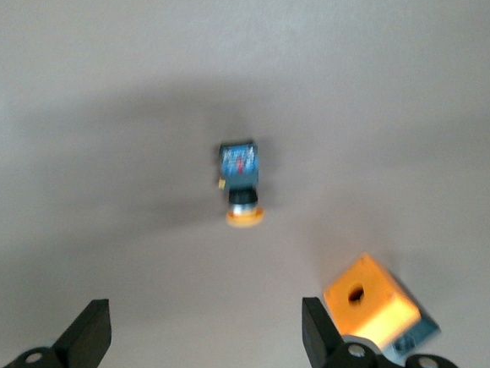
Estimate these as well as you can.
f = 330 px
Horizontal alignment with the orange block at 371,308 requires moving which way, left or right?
right
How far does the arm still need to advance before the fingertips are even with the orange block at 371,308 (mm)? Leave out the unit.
139
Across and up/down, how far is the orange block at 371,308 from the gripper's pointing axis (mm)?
right 150, down 76
